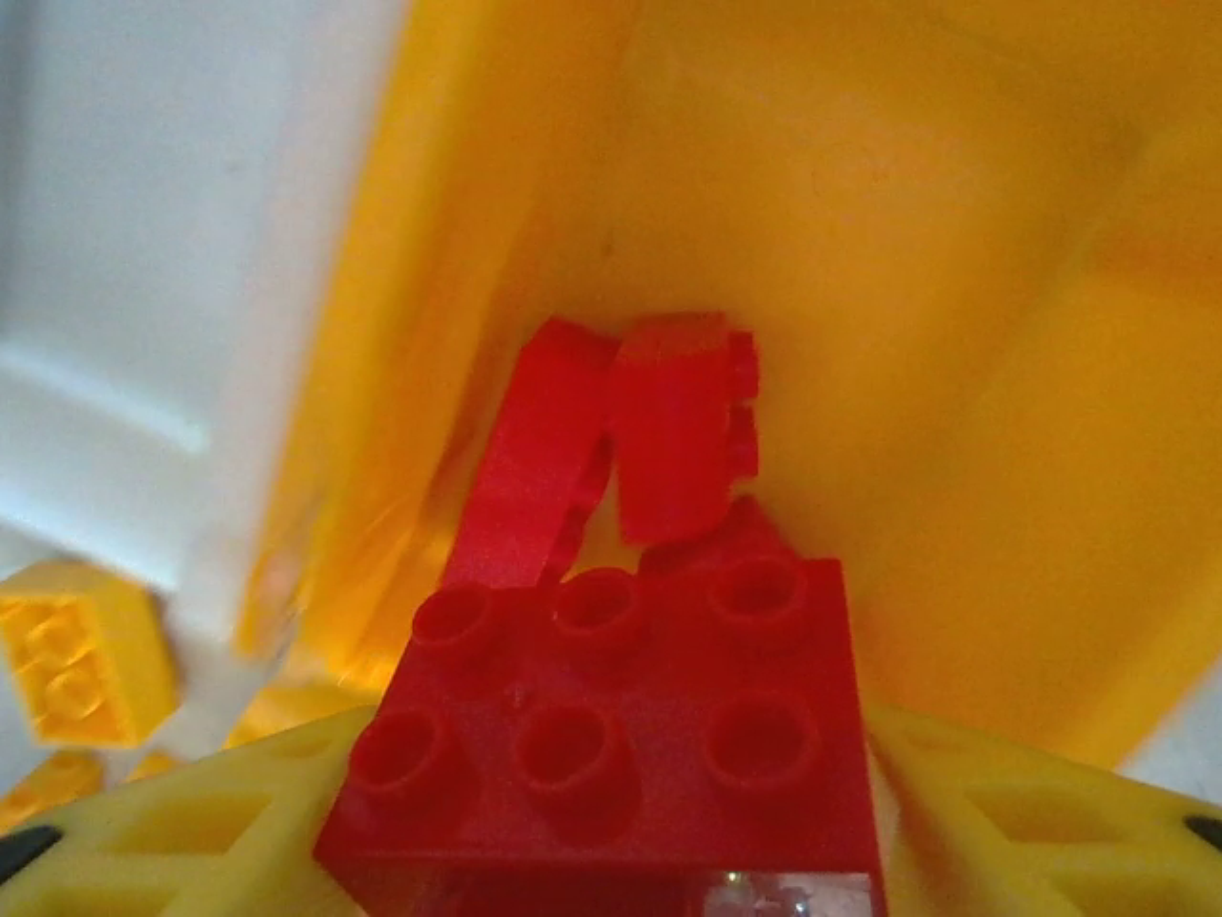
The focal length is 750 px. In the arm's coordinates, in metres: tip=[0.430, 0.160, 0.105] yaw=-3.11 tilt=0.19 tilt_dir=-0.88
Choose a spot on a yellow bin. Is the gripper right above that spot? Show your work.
Yellow bin: at (955, 383)
Where the gripper would land: (644, 560)
Gap right in the image ~ 0.063 m
Gap up in the image ~ 0.028 m
Image right, in the arm's axes = (cos(yaw), sin(yaw)) = (cos(-3.11), sin(-3.11)) = (-1.000, -0.032)
Image up, in the arm's axes = (-sin(yaw), cos(yaw)) = (0.032, -1.000)
Move = gap right * image right + gap up * image up = 0.063 * (-1.000, -0.032) + 0.028 * (0.032, -1.000) = (-0.062, -0.030) m
Target = tip + move = (0.430, 0.160) + (-0.062, -0.030) = (0.368, 0.130) m
Length of the move = sqrt((-0.062)**2 + (-0.030)**2) = 0.069 m
Lined up (within 0.02 m)? 0.069 >= 0.02, so no
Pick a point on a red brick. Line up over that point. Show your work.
Red brick: at (611, 736)
Where the gripper would land: (644, 560)
Gap right in the image ~ 0.003 m
Gap up in the image ~ 0.018 m (measured in the arm's xy plane; from this camera angle, the point appears below the landing spot)
Image right, in the arm's axes = (cos(yaw), sin(yaw)) = (cos(-3.11), sin(-3.11)) = (-1.000, -0.032)
Image up, in the arm's axes = (-sin(yaw), cos(yaw)) = (0.032, -1.000)
Move = gap right * image right + gap up * image up = 0.003 * (-1.000, -0.032) + 0.018 * (0.032, -1.000) = (-0.002, -0.018) m
Target = tip + move = (0.430, 0.160) + (-0.002, -0.018) = (0.428, 0.142) m
Length of the move = sqrt((-0.002)**2 + (-0.018)**2) = 0.018 m
Lined up before moving (within 0.02 m)? 0.018 < 0.02, so yes
